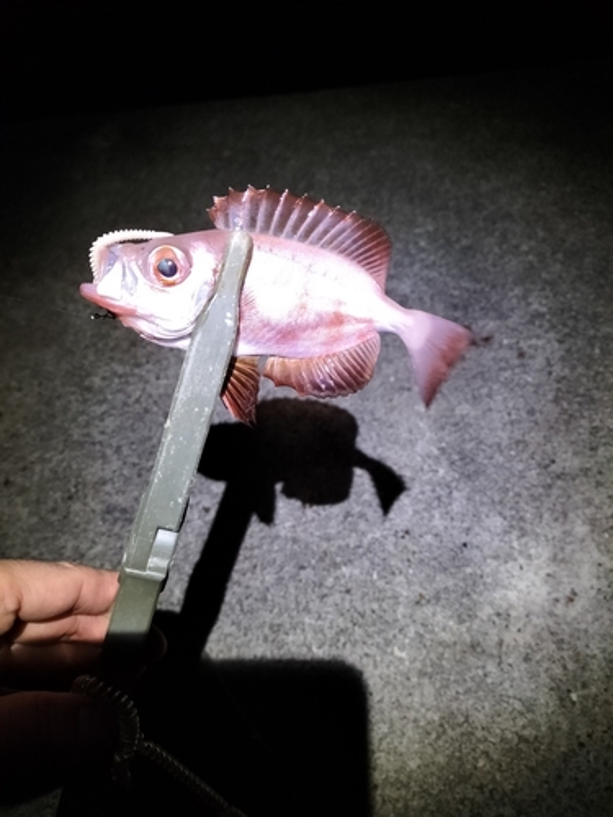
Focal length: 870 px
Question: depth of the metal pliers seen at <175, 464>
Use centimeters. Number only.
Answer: 35.2

